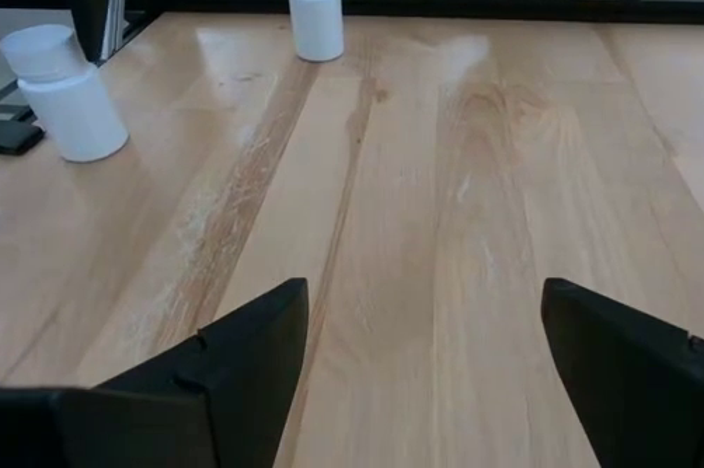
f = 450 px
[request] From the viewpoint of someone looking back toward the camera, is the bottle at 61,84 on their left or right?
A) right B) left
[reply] A) right
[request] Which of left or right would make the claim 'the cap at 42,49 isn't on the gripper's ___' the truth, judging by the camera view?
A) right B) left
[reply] A) right
